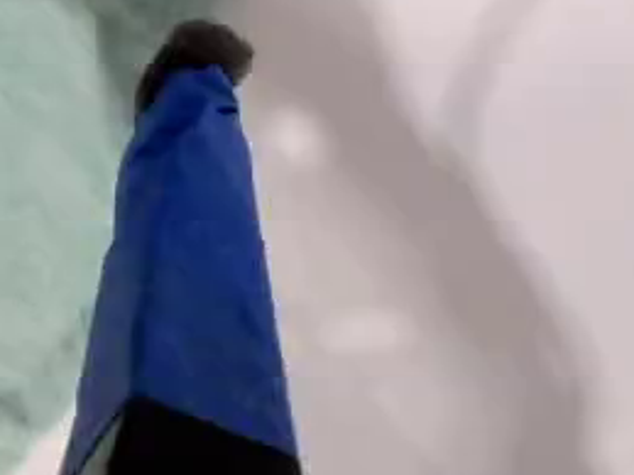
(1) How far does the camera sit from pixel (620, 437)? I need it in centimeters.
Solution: It's roughly 27.3 cm from the lens.
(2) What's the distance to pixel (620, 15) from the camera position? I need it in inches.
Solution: Pixel (620, 15) sits about 9.0 in away.
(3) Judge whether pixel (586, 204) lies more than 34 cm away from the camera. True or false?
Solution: False.
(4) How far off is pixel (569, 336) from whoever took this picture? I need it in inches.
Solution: I'd estimate 10.4 in.
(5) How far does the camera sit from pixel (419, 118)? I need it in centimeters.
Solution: I'd estimate 24.7 cm.
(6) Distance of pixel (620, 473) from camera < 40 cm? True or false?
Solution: True.
